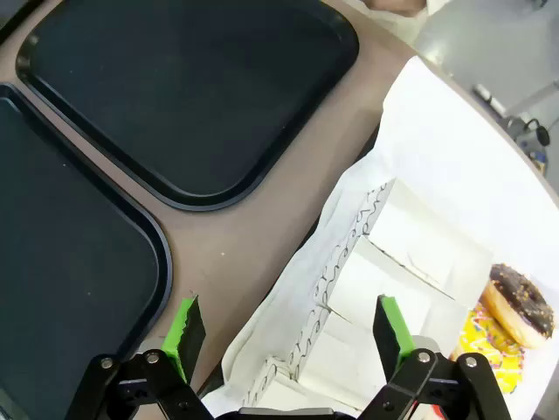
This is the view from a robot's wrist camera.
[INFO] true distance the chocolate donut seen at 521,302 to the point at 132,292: 31.3 centimetres
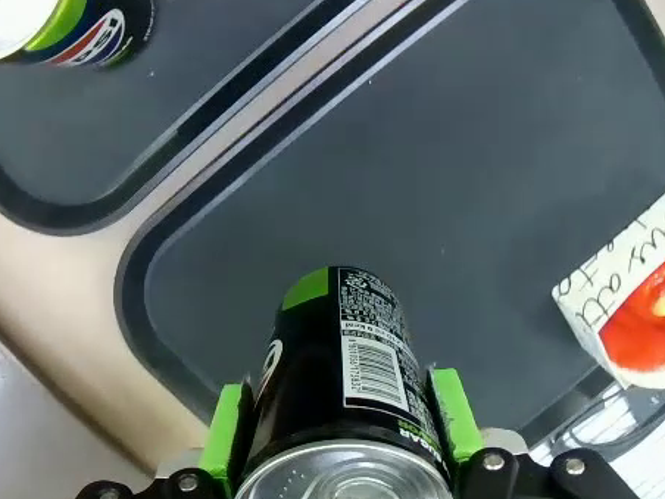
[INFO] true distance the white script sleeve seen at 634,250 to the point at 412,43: 16.8 centimetres
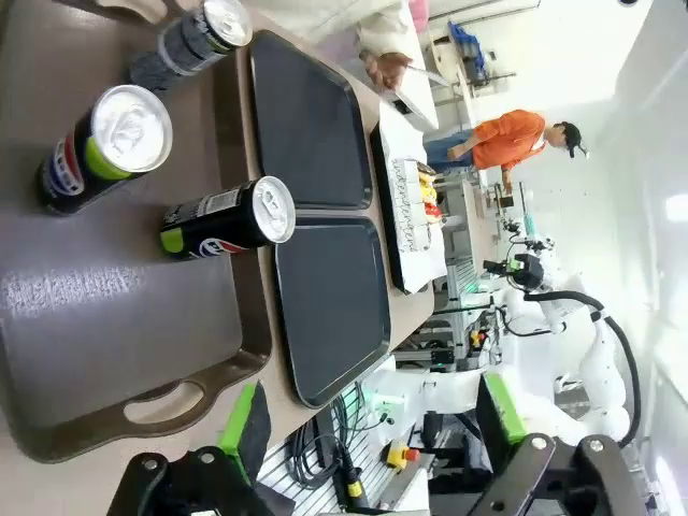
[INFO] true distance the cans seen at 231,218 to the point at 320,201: 32.2 centimetres
